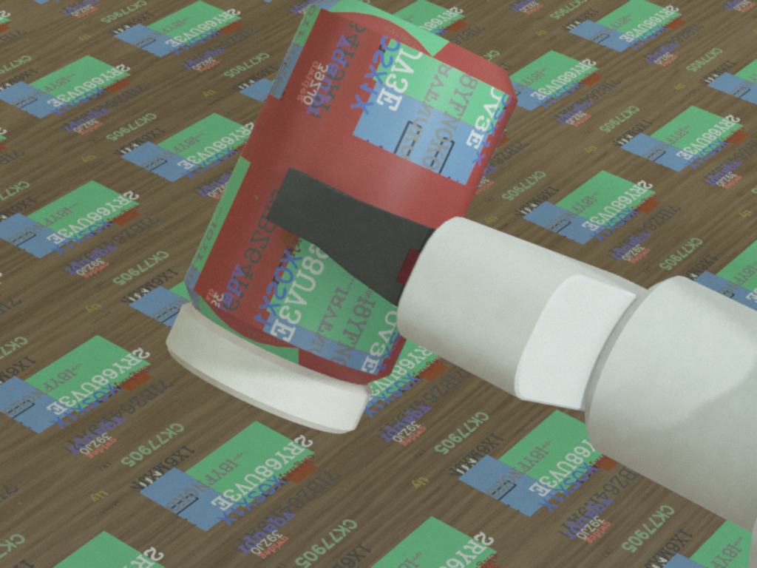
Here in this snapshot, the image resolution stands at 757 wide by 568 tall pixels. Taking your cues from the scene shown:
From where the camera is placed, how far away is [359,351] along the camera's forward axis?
0.545m

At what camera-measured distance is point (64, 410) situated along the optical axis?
169.3cm

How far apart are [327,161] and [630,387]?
4.04 inches

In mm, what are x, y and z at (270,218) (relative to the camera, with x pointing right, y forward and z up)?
(-28, 530, 17)

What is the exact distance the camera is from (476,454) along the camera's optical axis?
1678 millimetres

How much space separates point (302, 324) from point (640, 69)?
1762 millimetres

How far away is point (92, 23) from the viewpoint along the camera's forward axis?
7.437 feet

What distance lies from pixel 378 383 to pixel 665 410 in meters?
1.261

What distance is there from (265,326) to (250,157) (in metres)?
0.048

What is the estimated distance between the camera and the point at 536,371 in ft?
1.552

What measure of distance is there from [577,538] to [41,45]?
936mm

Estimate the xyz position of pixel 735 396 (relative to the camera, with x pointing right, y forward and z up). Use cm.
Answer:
(8.6, 48.4, -2.7)

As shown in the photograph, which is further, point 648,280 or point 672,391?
point 648,280

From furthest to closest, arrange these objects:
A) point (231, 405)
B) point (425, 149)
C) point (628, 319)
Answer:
point (231, 405) > point (425, 149) > point (628, 319)

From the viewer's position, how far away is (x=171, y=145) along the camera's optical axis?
205.8 centimetres

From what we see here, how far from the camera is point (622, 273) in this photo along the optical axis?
6.280 feet

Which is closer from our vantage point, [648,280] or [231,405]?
[231,405]

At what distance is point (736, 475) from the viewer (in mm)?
485

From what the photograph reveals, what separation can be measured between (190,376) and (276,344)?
121.2cm

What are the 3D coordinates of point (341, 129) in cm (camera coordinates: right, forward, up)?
(-1.0, 53.4, 4.1)

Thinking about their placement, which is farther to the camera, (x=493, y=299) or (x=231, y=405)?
(x=231, y=405)

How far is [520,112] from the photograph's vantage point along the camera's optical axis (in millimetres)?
2157

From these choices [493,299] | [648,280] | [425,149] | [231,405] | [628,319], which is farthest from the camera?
[648,280]
